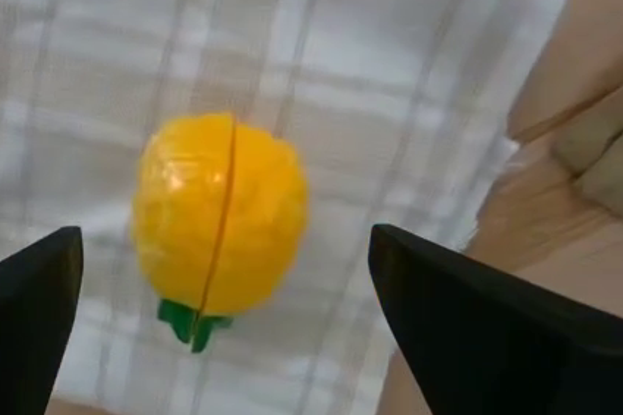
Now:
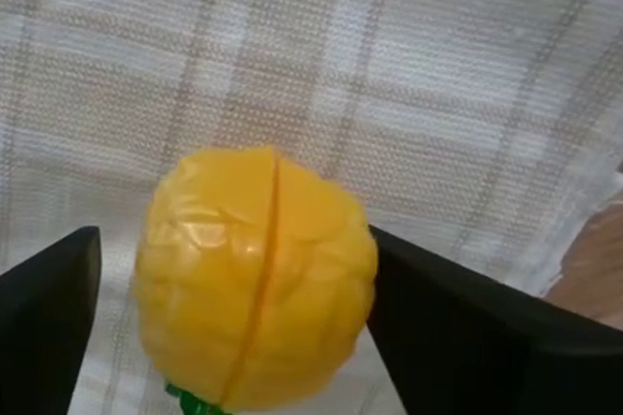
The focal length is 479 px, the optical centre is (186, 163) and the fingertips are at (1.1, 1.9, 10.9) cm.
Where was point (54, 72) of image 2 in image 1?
[65, 65]
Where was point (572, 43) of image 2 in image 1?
[453, 37]
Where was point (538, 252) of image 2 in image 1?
[447, 204]
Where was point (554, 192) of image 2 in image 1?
[454, 154]
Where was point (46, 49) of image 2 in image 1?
[59, 48]
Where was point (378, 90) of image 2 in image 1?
[311, 75]
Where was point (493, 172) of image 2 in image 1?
[404, 137]
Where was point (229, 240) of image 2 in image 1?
[202, 172]
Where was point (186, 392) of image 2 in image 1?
[177, 303]
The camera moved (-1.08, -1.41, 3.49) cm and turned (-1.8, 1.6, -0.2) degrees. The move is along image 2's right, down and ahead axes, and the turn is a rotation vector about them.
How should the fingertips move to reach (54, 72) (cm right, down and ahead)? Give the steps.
In image 1: (65, 65)
Lens distortion: small
With the camera's turn undone = (65, 65) rotated by (1.8, -1.6, 0.2) degrees = (50, 48)
Disparity in y = 48 - 72 = -24 px
Pixels from centre = 48 - 163 = -115 px
Depth = (focal length * move down - pixels from centre * move ahead) / disparity = (479 * (-1.41) - (-115) * 3.49) / (-24) = (-675.39 - (-401.35)) / (-24) = -274.04 / (-24) = 11.4 cm
Right of the camera = (x - centre x) * depth / focal length = (54 - 186) * 11.4 / 479 = -3.1 cm
Down from the camera = (y - centre y) * depth / focal length = (72 - 163) * 11.4 / 479 = -2.2 cm
From the fingertips = (right, down, depth) - fingertips = (-3.1, -2.2, 11.4) - (1.1, 1.9, 10.9) = (-4.2, -4.1, 0.5) cm
Would the fingertips close on that exact spot? no
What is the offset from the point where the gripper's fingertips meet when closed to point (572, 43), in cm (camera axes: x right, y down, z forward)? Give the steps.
In image 1: (453, 37)
Lens distortion: small
With the camera's turn undone = (453, 37) rotated by (1.8, -1.6, 0.2) degrees = (438, 24)
Disparity in x = 438 - 572 = -134 px
Pixels from centre = 438 - 186 = 252 px
Depth = (focal length * move right - pixels from centre * move ahead) / disparity = (479 * (-1.08) - 252 * 3.49) / (-134) = (-517.32 - 879.48) / (-134) = -1396.8 / (-134) = 10.4 cm
Right of the camera = (x - centre x) * depth / focal length = (572 - 186) * 10.4 / 479 = 8.4 cm
Down from the camera = (y - centre y) * depth / focal length = (43 - 163) * 10.4 / 479 = -2.6 cm
From the fingertips = (right, down, depth) - fingertips = (8.4, -2.6, 10.4) - (1.1, 1.9, 10.9) = (7.3, -4.5, -0.5) cm
Would the fingertips close on that exact spot? no
